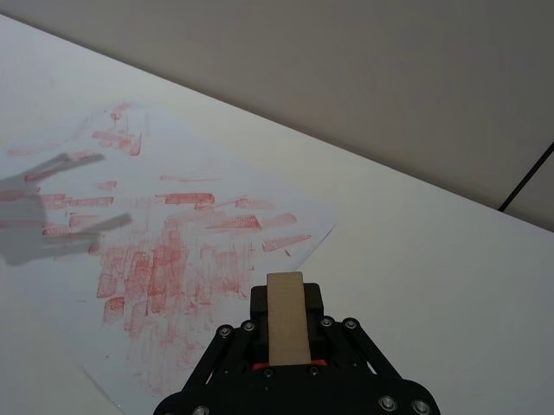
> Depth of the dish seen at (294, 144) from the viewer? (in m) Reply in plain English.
I don't see any dish in this image.
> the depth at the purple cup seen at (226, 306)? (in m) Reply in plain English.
I can't tell, because I don't see any purple cup.
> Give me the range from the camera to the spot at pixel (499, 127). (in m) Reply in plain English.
That's 0.301 m.
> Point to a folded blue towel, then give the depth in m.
There isn't a folded blue towel in this view.
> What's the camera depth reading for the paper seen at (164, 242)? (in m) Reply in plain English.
The camera is 0.267 m from the paper seen at (164, 242).
